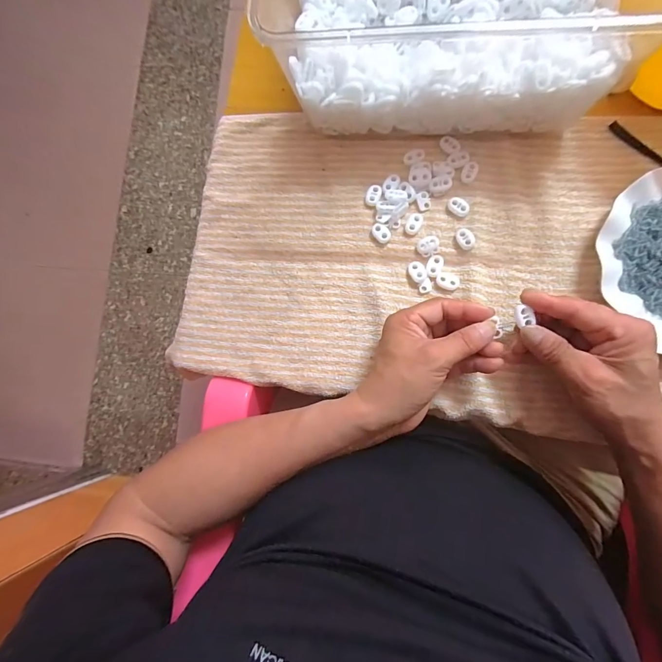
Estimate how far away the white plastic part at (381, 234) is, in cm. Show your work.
Edges: (381, 223), (381, 244)
Actual span ≈ 2.2 cm
Span in the image = 244 − 223 = 21 px
Focal length ≈ 360 px
Depth = focal length × actual span / span in the image = 360 × 2.2 / 21 = 37.7 cm
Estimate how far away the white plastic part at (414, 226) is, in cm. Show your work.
Edges: (418, 213), (408, 235)
Actual span ≈ 2.5 cm
Span in the image = √((418 − 408)² + (235 − 213)²) = 24 px
Depth = focal length × actual span / span in the image = 360 × 2.5 / 24 = 37.5 cm
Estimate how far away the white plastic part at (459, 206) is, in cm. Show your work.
Edges: (446, 207), (469, 207)
Actual span ≈ 2.3 cm
Span in the image = 469 − 446 = 23 px
Depth = focal length × actual span / span in the image = 360 × 2.3 / 23 = 36.0 cm
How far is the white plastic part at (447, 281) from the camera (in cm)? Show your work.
Edges: (435, 281), (459, 281)
Actual span ≈ 2.4 cm
Span in the image = 459 − 435 = 24 px
Depth = focal length × actual span / span in the image = 360 × 2.4 / 24 = 36.0 cm
